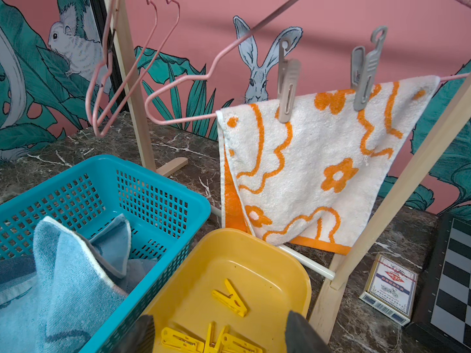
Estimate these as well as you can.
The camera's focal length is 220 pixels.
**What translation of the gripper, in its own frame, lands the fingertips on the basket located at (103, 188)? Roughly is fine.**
left 0.22m, down 0.08m and forward 0.32m

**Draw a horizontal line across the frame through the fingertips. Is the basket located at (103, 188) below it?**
no

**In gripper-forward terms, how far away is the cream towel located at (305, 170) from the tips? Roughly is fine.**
approx. 0.19m

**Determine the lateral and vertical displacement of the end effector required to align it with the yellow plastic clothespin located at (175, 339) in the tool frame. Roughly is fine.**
left 0.05m and down 0.18m

